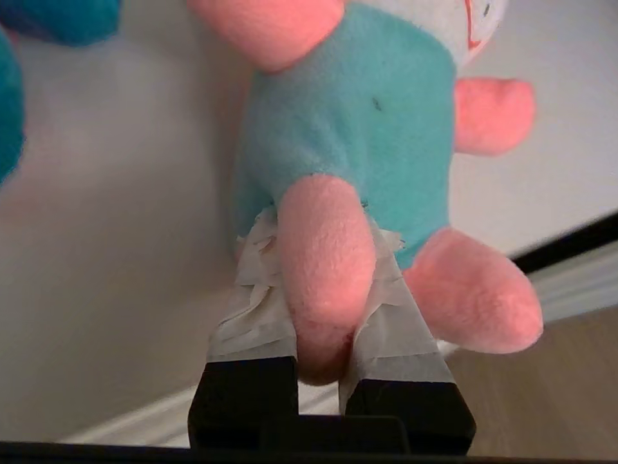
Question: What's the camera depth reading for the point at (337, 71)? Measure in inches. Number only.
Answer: 5.8

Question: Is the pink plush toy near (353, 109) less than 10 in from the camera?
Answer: yes

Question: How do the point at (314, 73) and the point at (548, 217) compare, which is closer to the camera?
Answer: point at (314, 73)

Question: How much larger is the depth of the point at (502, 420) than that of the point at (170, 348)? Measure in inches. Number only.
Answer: 28.6

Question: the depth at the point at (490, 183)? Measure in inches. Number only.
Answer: 10.4

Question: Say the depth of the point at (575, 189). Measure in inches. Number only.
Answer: 12.1

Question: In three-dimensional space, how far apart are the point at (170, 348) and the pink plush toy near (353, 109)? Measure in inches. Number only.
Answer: 4.6

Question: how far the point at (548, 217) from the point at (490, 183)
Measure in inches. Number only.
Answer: 1.8

